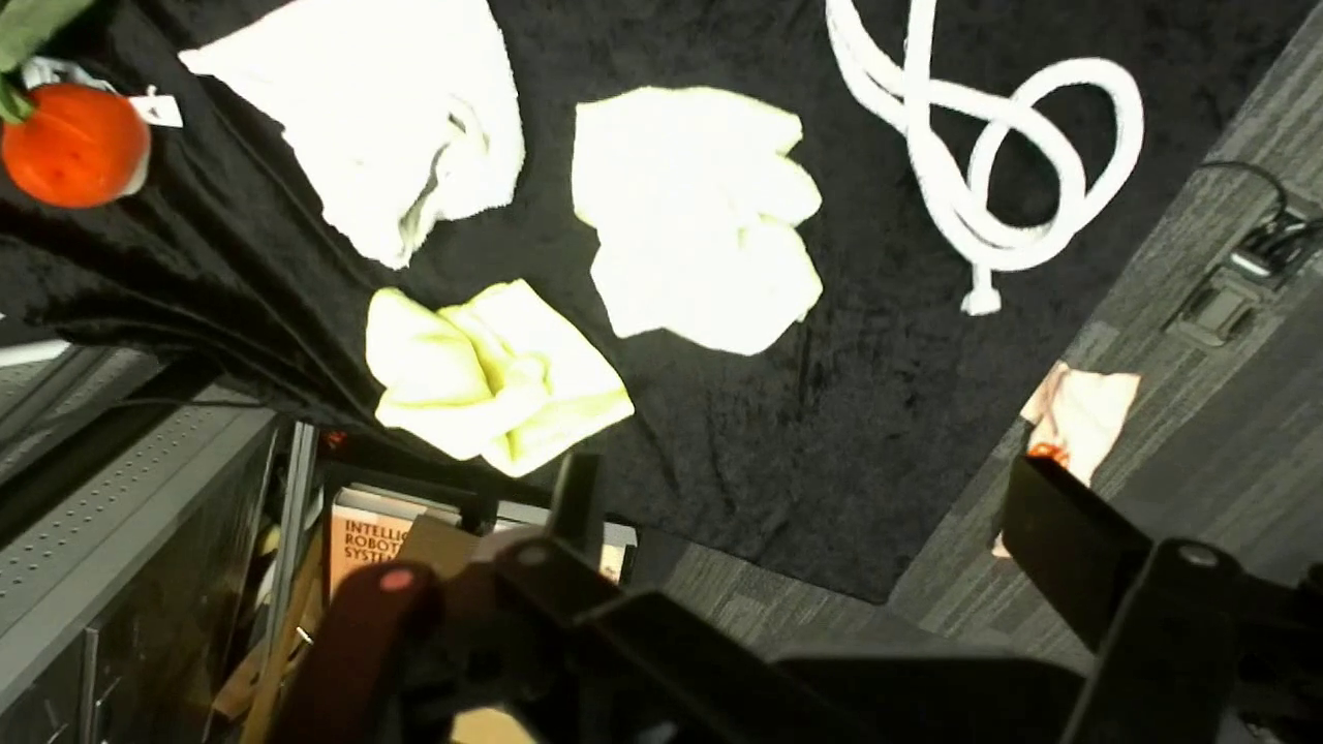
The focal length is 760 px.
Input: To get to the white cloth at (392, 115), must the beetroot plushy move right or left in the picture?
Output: right
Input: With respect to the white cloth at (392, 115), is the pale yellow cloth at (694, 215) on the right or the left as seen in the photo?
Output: right
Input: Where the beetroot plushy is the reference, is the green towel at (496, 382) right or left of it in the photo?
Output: right
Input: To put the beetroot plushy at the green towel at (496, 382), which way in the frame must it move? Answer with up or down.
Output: down
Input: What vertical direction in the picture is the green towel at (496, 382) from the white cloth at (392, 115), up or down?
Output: down
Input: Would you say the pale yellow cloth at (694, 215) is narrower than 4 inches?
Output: no
